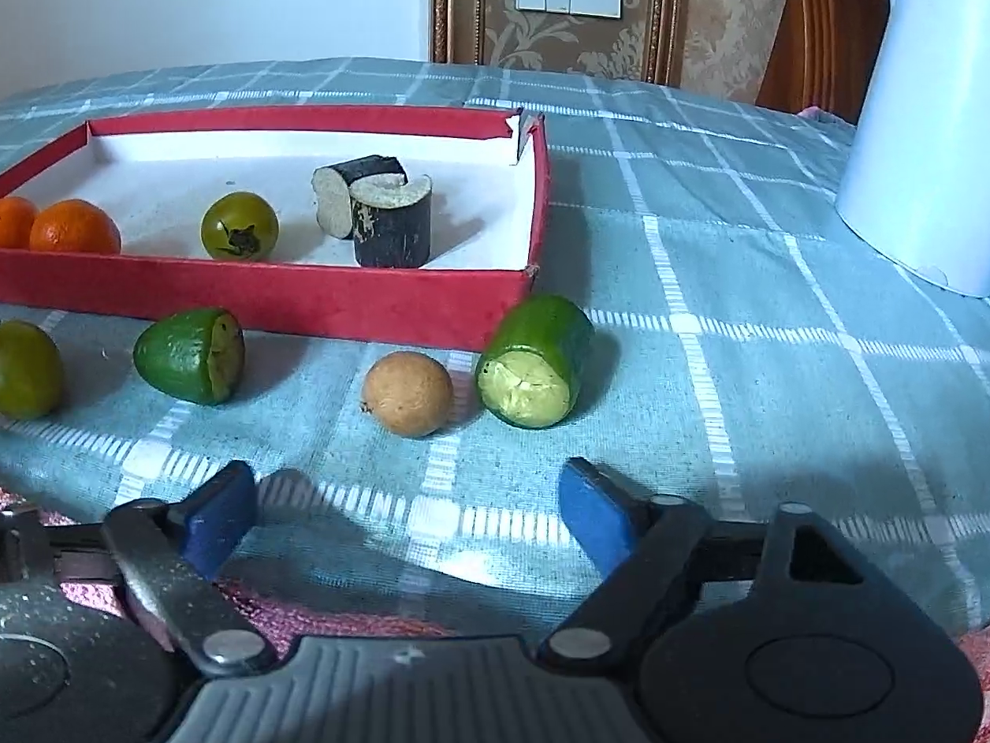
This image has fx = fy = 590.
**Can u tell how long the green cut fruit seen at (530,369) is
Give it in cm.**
I'd put the green cut fruit seen at (530,369) at 4.3cm.

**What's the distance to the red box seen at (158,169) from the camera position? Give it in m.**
Approximately 0.360m.

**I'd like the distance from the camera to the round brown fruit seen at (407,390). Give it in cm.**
16.9cm from the camera.

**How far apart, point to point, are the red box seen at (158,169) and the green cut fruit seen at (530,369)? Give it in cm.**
It's about 30.3cm.

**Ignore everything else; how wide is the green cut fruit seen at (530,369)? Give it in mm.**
I'd put it at 30mm.

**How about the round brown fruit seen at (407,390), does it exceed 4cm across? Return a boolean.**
False

